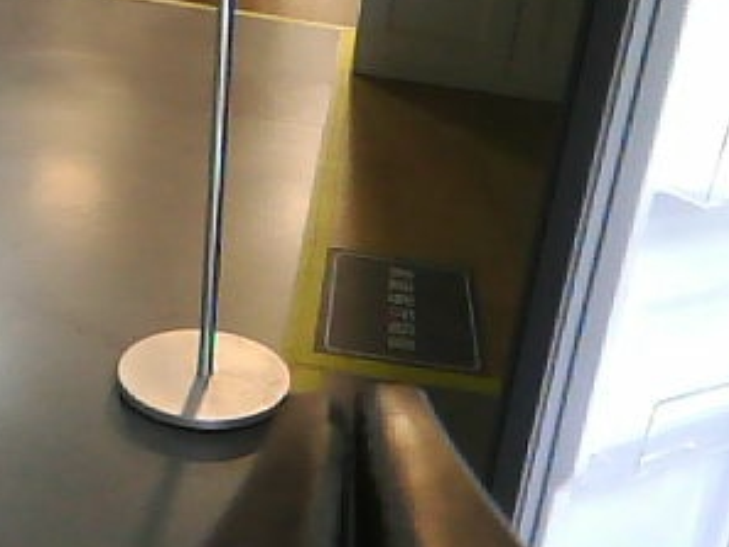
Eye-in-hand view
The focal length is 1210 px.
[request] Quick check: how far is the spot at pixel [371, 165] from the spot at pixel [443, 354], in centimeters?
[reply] About 97.5 cm
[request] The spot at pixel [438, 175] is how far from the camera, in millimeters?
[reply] About 3037 mm
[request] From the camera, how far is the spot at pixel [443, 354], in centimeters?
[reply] About 217.4 cm
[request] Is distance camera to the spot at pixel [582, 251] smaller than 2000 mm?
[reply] Yep
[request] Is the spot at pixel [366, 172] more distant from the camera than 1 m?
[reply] Yep
